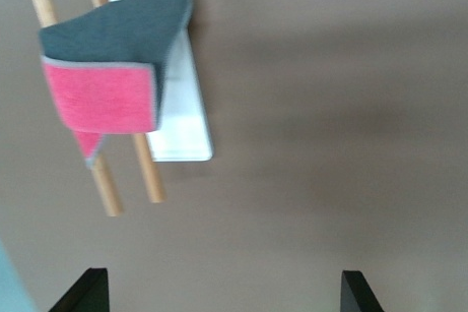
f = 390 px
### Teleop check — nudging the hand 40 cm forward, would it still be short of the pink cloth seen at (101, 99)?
No.

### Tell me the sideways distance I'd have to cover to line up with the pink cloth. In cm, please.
13.1 cm left.

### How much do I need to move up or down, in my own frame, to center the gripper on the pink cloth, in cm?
7.1 cm up.

